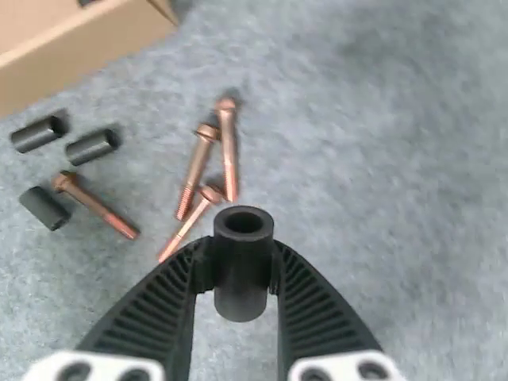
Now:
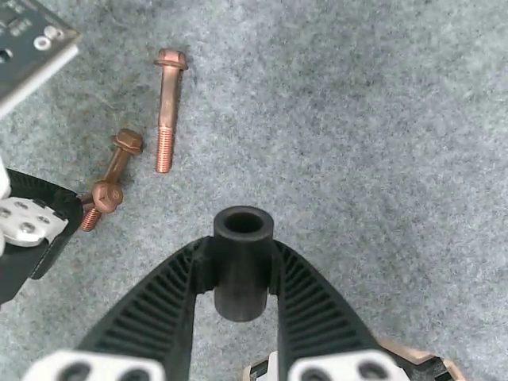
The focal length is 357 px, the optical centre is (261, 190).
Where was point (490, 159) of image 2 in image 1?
out of view
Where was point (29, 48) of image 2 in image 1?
moved
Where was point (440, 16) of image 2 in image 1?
out of view
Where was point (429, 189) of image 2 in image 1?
[482, 298]
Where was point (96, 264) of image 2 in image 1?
hidden
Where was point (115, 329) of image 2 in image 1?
on the gripper
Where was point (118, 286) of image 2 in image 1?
hidden
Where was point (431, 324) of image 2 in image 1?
out of view
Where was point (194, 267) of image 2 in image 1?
on the gripper
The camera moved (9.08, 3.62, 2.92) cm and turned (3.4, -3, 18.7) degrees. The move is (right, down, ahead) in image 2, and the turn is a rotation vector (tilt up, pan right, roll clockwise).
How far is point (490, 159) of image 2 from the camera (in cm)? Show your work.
In image 1: out of view, so can't triangulate
Depth by eye ~ 21.5 cm
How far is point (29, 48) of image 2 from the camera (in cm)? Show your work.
In image 1: it moved, so can't triangulate
Depth by eye ~ 10.2 cm
